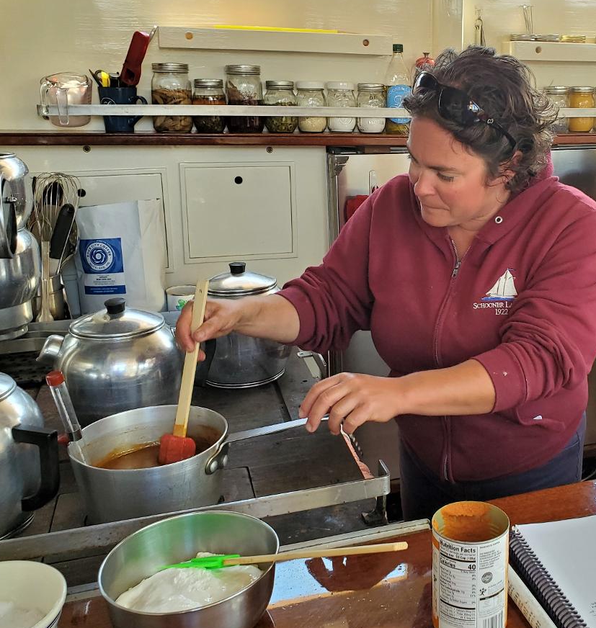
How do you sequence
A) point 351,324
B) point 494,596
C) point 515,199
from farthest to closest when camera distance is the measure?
point 351,324
point 515,199
point 494,596

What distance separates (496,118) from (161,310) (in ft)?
4.28

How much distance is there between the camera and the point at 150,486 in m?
0.79

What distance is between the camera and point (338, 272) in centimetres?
132

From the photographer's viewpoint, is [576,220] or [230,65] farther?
[230,65]

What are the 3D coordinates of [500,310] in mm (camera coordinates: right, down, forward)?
(349, -7, 1095)

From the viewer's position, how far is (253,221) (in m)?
2.31

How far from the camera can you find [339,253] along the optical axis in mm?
1318

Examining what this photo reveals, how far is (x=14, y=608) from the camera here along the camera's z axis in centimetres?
66

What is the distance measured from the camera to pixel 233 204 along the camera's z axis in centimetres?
228

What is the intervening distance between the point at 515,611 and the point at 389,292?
2.11 ft

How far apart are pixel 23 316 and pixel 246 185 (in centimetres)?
98

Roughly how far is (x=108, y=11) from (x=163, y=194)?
63cm

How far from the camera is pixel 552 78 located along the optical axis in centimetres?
264

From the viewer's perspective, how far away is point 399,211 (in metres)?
1.23

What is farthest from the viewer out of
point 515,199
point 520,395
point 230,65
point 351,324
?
point 230,65

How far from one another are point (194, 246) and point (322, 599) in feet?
5.60

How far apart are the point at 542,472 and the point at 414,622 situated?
62 centimetres

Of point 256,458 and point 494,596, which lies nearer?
point 494,596

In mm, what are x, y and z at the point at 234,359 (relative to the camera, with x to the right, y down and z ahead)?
(-136, 96, 1362)

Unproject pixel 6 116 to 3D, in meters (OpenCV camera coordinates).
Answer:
(-0.98, -0.66, 2.12)

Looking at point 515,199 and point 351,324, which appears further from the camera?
point 351,324

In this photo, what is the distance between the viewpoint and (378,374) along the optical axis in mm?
2296
